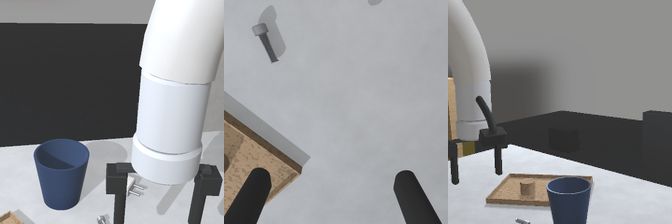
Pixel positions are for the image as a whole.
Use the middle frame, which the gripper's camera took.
| offset from gripper axis to the bolt (mm; use signs: + is left and up) | (+61, +85) |
| fingertip plane to the bolt (mm) | 78 |
